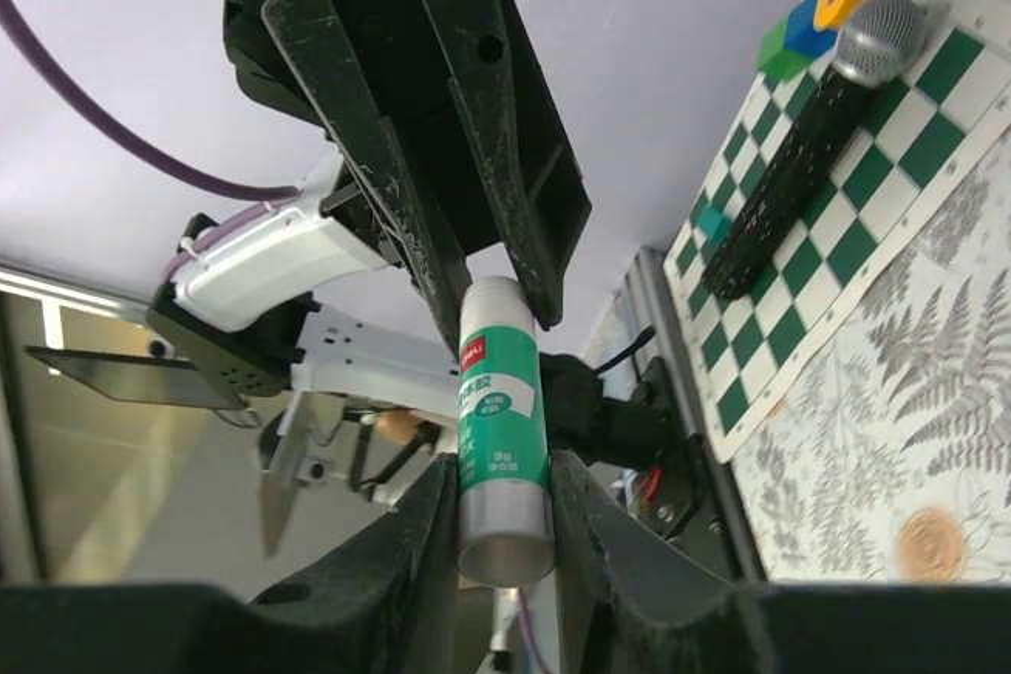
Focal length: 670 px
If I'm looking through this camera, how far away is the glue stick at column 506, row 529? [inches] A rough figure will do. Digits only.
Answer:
5
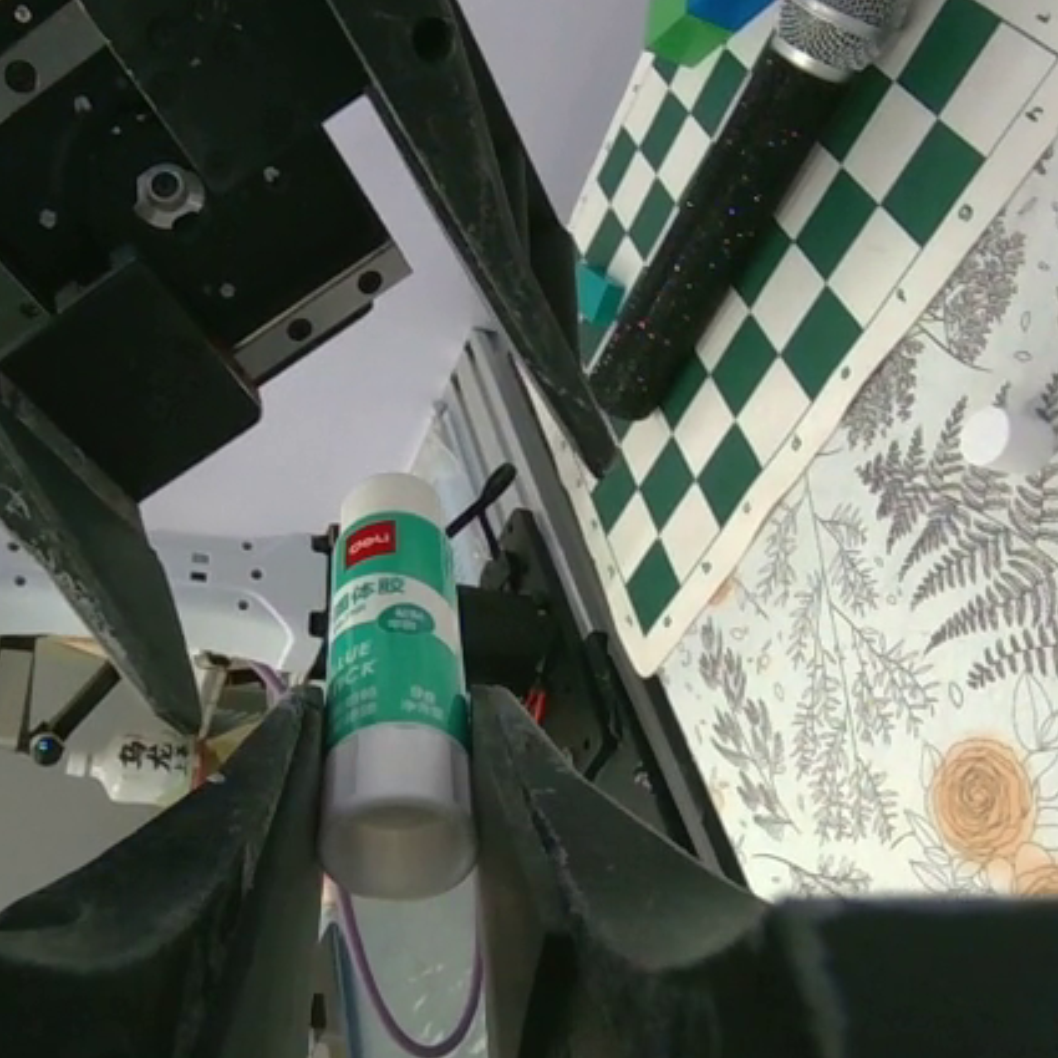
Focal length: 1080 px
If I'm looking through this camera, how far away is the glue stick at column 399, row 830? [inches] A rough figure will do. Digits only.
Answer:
5
